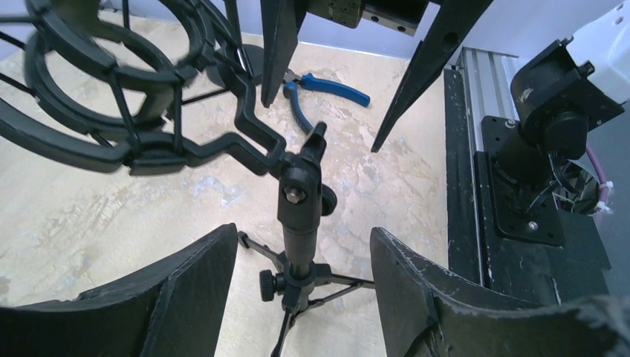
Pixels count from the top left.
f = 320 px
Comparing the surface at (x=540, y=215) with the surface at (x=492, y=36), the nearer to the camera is the surface at (x=540, y=215).
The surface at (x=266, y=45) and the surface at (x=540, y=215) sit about 348 millimeters from each other.
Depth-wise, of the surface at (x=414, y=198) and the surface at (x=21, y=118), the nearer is the surface at (x=21, y=118).
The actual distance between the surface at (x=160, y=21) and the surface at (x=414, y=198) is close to 585 millimeters.
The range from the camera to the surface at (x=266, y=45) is 197 millimeters.
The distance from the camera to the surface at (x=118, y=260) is 315 millimeters.
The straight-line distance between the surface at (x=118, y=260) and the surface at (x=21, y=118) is 270 millimeters.
